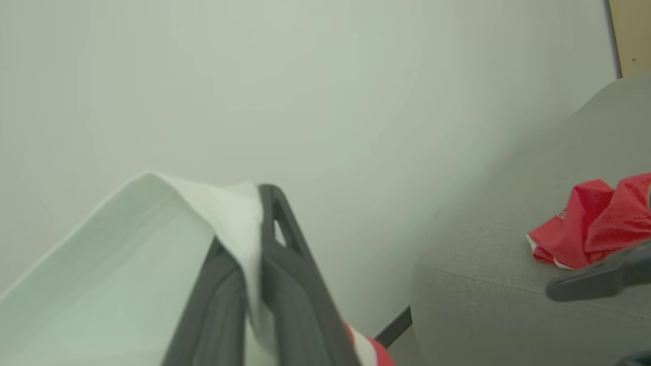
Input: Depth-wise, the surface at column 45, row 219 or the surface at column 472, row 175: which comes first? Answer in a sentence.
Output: Depth-wise, of the surface at column 45, row 219 and the surface at column 472, row 175, the nearer is the surface at column 45, row 219.
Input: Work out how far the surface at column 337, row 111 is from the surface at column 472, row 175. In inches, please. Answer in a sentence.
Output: The surface at column 472, row 175 lies at a distance from the surface at column 337, row 111 of about 20.0 inches.
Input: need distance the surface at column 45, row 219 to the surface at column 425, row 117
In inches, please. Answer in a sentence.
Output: The surface at column 45, row 219 and the surface at column 425, row 117 are 35.3 inches apart.
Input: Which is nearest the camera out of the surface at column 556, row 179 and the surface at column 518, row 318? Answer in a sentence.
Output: Of the surface at column 518, row 318 and the surface at column 556, row 179, the one nearer the lens is the surface at column 518, row 318.
